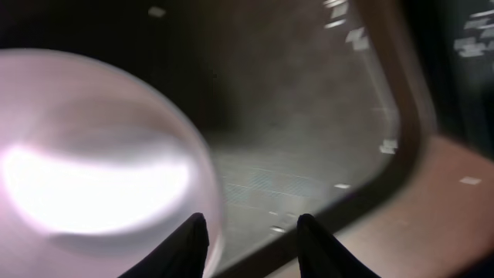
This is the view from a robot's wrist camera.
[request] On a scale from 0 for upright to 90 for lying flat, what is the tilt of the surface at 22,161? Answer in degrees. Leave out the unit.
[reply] 82
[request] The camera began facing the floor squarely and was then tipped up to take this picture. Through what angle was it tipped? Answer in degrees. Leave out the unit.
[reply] 16
